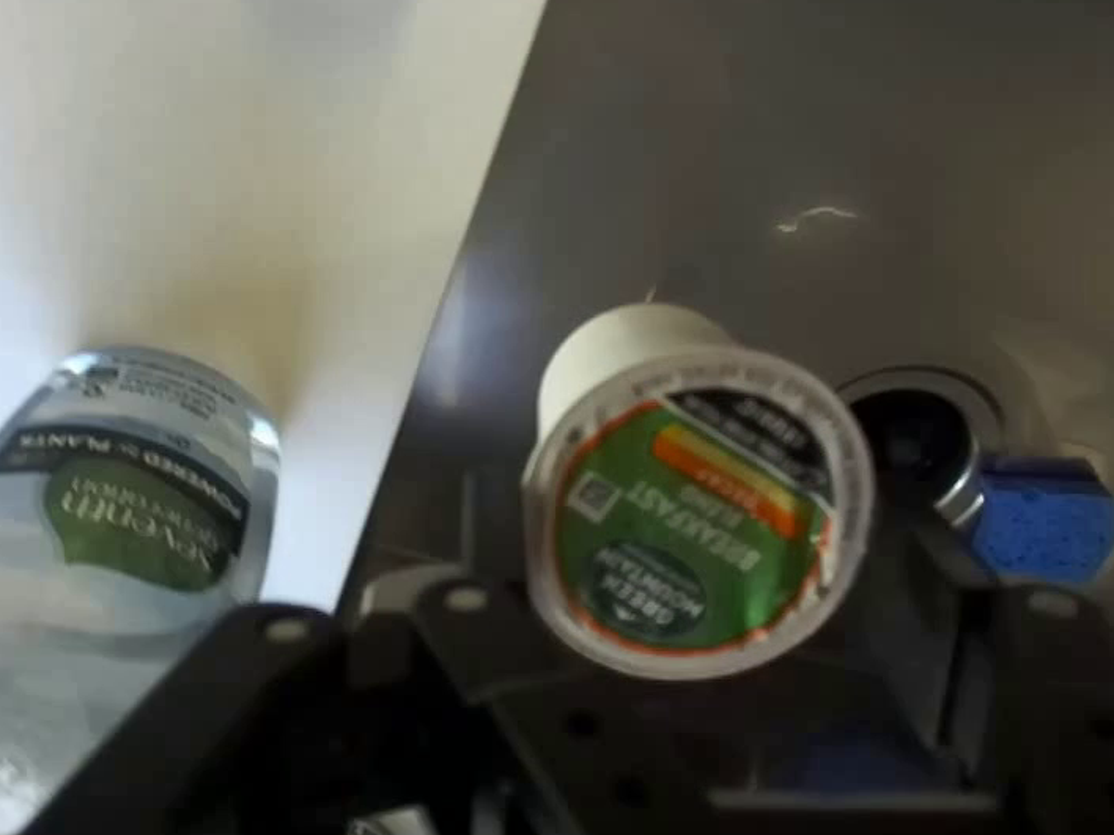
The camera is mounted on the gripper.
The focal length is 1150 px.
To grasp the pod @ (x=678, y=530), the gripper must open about 4.9 centimetres.
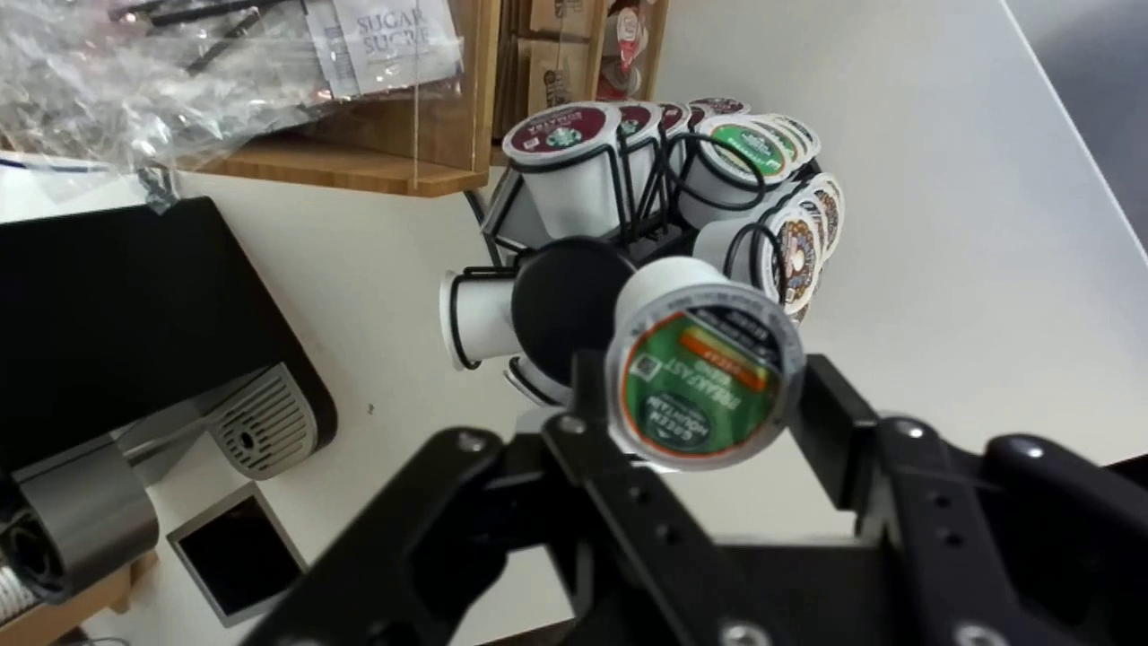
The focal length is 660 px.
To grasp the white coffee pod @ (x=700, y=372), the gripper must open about 4.8 centimetres.
